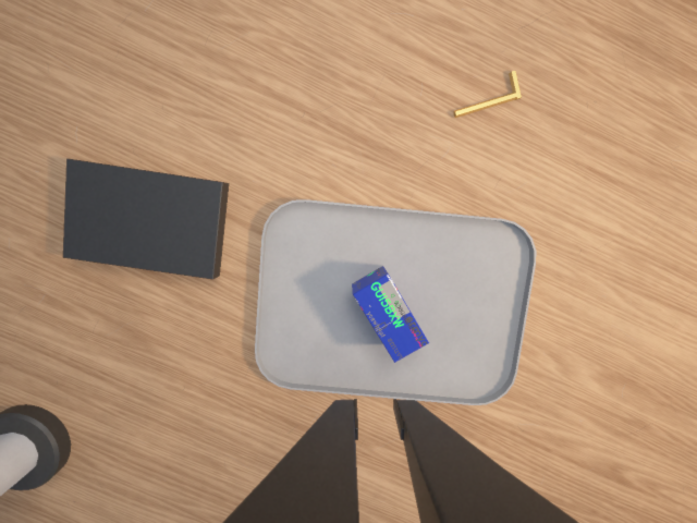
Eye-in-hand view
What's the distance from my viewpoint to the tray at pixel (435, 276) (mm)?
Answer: 383 mm from the camera.
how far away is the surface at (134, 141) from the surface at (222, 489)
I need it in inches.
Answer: Somewhere around 15 in.
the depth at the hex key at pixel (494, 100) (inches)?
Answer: Roughly 14 in.
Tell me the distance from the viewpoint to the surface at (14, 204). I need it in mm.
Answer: 373 mm or so.
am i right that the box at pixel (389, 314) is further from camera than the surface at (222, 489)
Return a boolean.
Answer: false
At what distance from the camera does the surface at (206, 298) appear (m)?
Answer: Estimated at 0.39 m.
